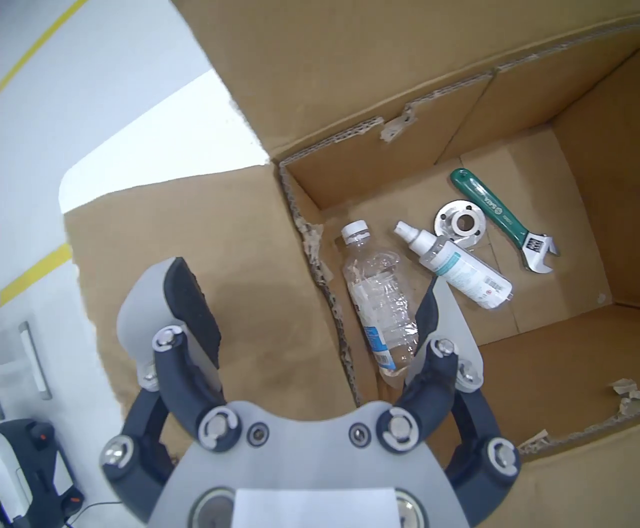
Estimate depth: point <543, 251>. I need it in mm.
251
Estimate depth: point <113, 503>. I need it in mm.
1158
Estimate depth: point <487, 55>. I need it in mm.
129
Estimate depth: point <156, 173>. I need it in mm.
369
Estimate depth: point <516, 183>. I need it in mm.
264
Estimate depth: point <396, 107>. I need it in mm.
149
